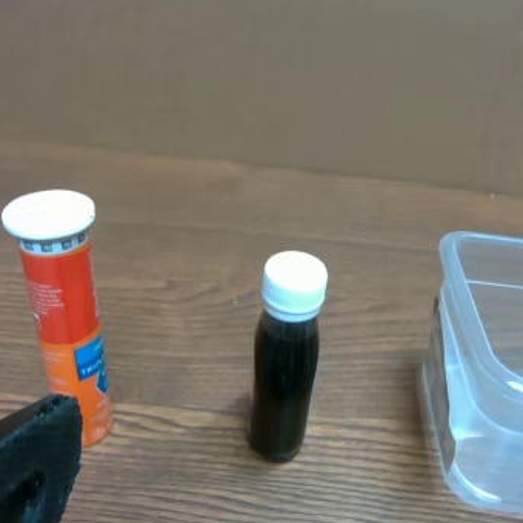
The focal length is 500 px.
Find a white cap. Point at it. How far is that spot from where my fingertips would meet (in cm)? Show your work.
Where the fingertips would meet: at (313, 424), depth ≈ 9.5 cm
White cap: at (294, 283), depth ≈ 22.2 cm
Forward = object depth − fingertip depth = 22.2 − 9.5 = 12.7 cm
Right of the fingertips ≈ -1.0 cm
Down from the fingertips ≈ -1.8 cm
Total distance = √(forward² + right² + down²) = √(12.7² + (-1.0)² + (-1.8)²) = 12.9 cm
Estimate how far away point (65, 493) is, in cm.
9.1
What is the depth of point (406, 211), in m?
0.555
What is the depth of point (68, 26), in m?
0.526
